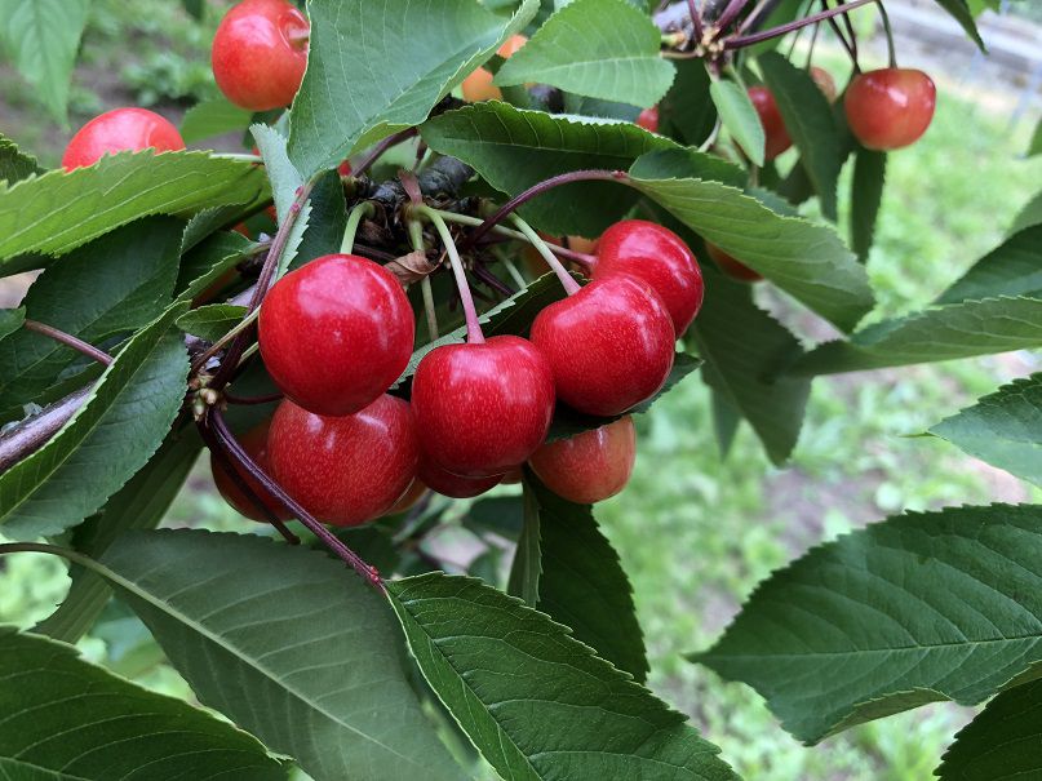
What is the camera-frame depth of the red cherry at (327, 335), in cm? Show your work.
Edges: (336, 254), (336, 416)
Real size across the line of sight: about 2.2 cm
Apparent size = 416 - 254 = 162 px
Focal length: about 920 px
Depth = focal length * real size / apparent size = 920 * 2.2 / 162 = 12.5 cm
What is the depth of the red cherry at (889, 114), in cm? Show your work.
Edges: (843, 109), (935, 109)
Real size across the line of sight: about 2.6 cm
Apparent size = 935 - 843 = 92 px
Depth = focal length * real size / apparent size = 920 * 2.6 / 92 = 26.0 cm
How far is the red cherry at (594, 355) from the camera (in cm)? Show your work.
Edges: (554, 384), (670, 317)
Real size across the line of sight: about 2.1 cm
Apparent size = sqrt((670 - 554)^2 + (384 - 317)^2) = 134 px
Depth = focal length * real size / apparent size = 920 * 2.1 / 134 = 14.4 cm
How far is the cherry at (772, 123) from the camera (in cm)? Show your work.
Edges: (755, 85), (774, 159)
Real size across the line of sight: about 2.3 cm
Apparent size = sqrt((774 - 755)^2 + (159 - 85)^2) = 76 px
Depth = focal length * real size / apparent size = 920 * 2.3 / 76 = 27.8 cm
